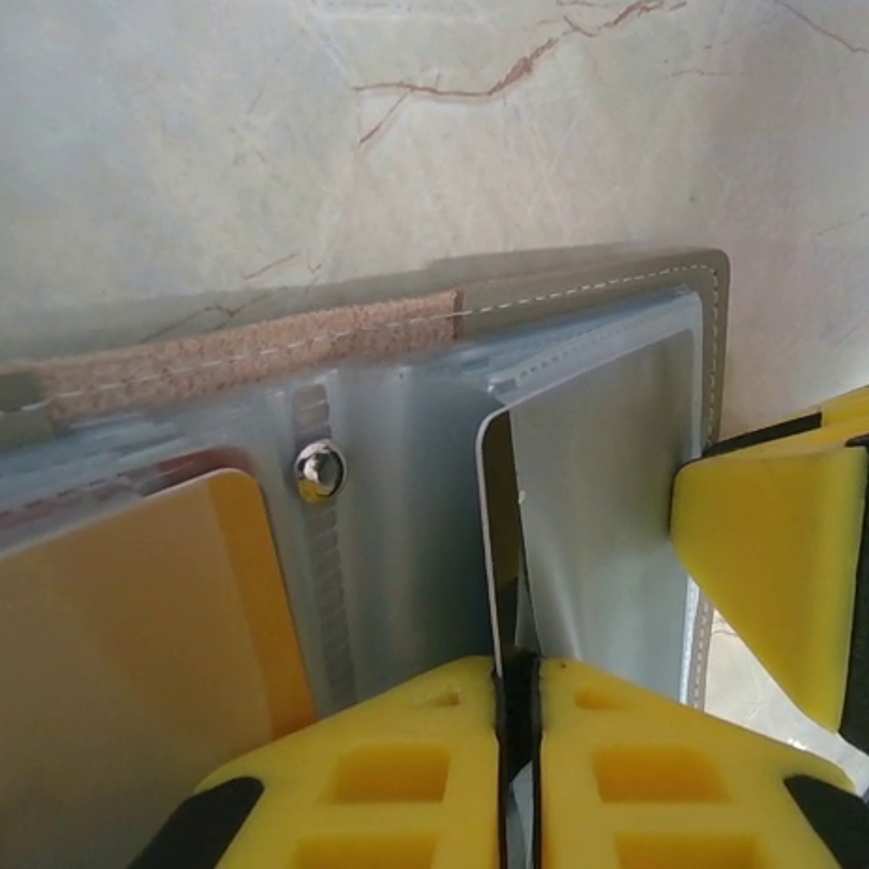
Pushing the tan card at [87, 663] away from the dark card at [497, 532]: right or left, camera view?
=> left
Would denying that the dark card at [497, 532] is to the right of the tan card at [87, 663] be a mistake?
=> yes
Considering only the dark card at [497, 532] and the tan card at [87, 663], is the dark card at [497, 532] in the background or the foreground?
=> the background
